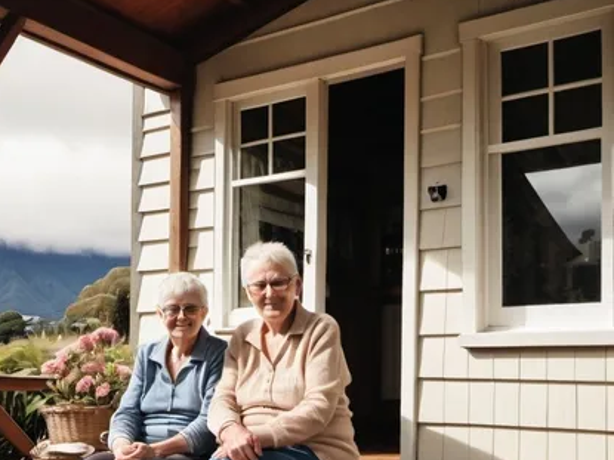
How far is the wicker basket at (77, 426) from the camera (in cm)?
366.8
